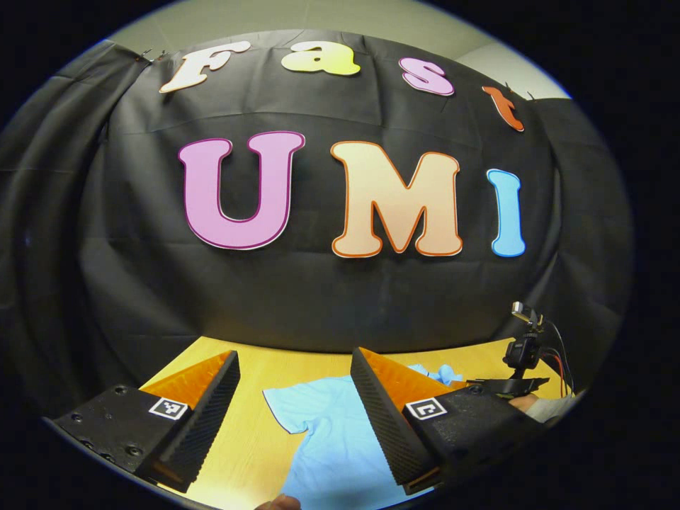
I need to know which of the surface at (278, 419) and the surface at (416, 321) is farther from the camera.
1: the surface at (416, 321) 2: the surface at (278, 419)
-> 1: the surface at (416, 321)
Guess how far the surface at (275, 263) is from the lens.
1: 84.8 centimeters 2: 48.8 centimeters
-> 2: 48.8 centimeters
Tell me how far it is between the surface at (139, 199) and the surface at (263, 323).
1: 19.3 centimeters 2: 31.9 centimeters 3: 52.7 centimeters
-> 3: 52.7 centimeters
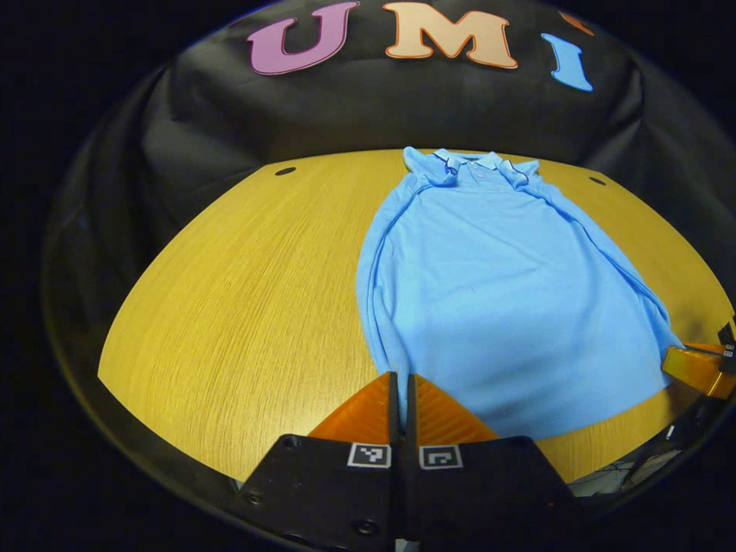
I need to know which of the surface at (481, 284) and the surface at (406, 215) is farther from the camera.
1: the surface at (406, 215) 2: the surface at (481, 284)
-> 1: the surface at (406, 215)
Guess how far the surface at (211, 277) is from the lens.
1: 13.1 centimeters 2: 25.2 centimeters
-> 2: 25.2 centimeters
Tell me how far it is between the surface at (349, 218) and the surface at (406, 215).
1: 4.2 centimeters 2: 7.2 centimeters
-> 2: 7.2 centimeters
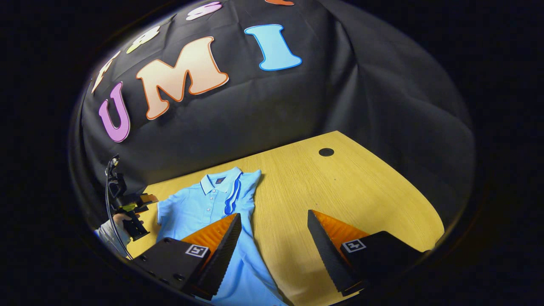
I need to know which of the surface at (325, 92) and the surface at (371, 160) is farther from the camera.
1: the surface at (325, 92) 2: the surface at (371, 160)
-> 1: the surface at (325, 92)
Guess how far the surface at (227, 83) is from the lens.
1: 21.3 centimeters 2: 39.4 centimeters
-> 2: 39.4 centimeters
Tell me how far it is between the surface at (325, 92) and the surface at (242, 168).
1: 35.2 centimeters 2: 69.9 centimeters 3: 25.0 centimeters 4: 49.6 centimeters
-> 4: 49.6 centimeters
